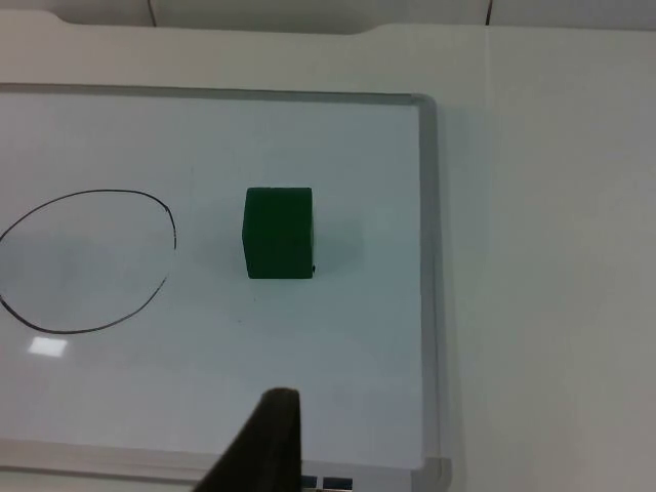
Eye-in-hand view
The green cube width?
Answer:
4.9 centimetres
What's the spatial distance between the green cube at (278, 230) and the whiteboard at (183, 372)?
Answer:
11.6 centimetres
